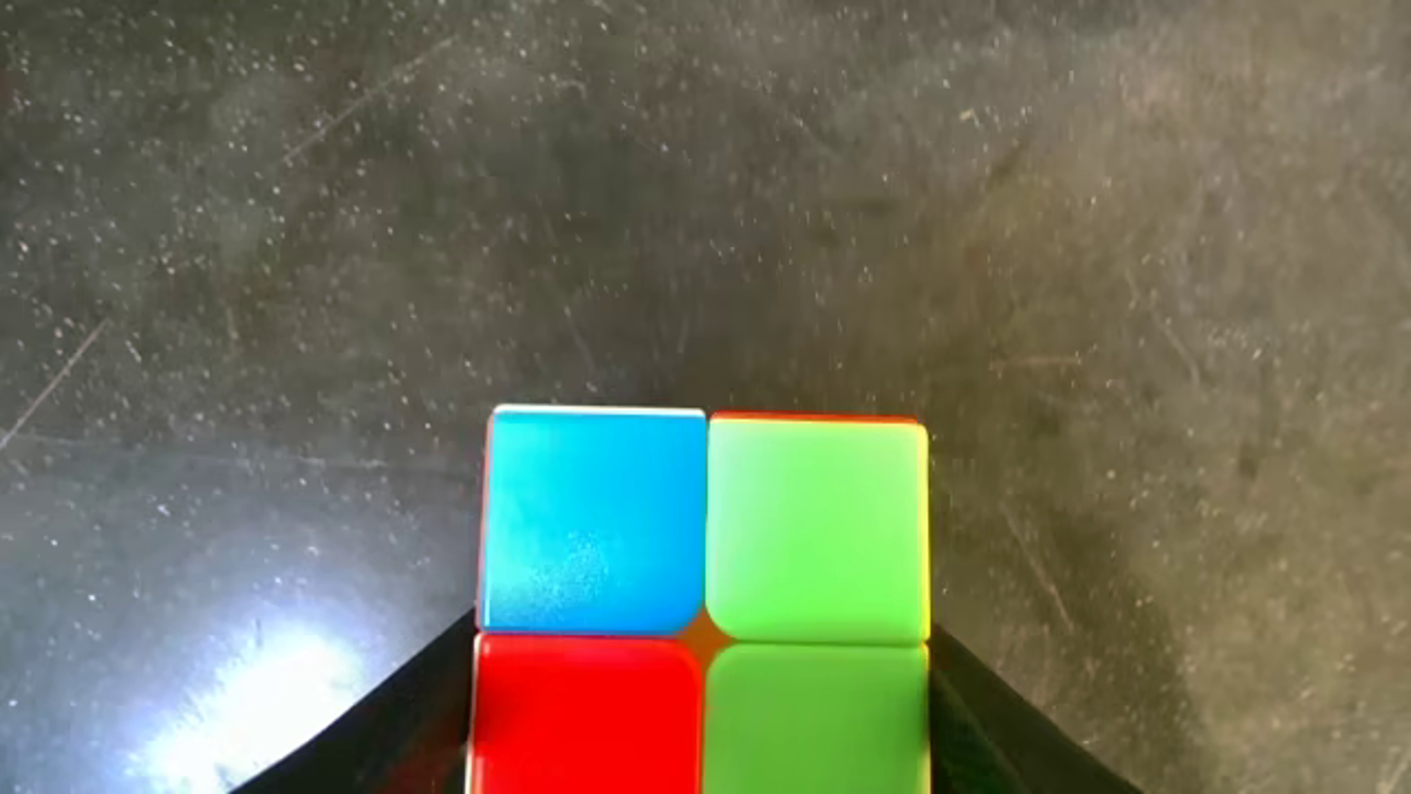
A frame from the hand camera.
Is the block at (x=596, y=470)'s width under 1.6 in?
yes
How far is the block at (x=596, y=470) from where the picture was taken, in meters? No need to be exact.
0.08 m from the camera.
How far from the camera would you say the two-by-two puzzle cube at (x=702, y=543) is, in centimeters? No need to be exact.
It's about 8 cm away.
